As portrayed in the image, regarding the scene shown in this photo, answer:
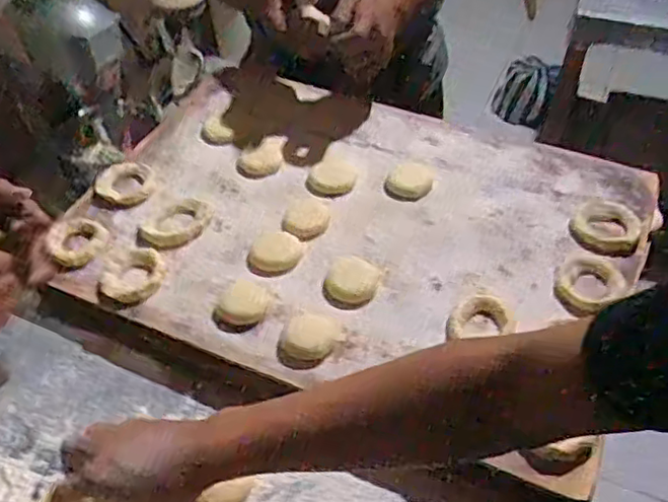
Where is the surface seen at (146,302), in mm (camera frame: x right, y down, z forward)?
(-188, 52, 676)

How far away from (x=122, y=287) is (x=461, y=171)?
1.343ft

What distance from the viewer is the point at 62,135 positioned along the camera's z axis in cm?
189.1

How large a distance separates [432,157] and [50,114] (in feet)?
4.549

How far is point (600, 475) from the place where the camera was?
53.0 centimetres

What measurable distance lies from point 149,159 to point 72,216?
133 millimetres

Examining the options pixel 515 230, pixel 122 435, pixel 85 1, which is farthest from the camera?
pixel 85 1

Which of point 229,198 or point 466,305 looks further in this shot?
point 229,198

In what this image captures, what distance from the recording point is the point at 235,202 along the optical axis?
763mm

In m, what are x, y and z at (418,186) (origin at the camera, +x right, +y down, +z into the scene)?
(0.098, -0.076, 0.772)

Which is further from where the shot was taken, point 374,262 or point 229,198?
point 229,198

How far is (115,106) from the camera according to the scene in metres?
1.845

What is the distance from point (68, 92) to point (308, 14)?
3.930ft

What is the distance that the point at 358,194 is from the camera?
0.765 meters

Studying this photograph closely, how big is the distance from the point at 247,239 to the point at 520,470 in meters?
0.361

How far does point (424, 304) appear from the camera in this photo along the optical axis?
2.171 feet

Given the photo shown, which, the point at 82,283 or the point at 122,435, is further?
the point at 82,283

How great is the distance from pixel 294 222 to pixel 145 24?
5.470 feet

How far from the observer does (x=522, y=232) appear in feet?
2.387

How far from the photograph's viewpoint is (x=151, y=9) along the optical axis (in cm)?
208.2

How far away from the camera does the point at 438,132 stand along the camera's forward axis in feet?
2.784

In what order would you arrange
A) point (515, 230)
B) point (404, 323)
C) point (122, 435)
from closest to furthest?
1. point (122, 435)
2. point (404, 323)
3. point (515, 230)

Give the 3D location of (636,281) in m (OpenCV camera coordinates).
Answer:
(0.304, 0.031, 0.662)
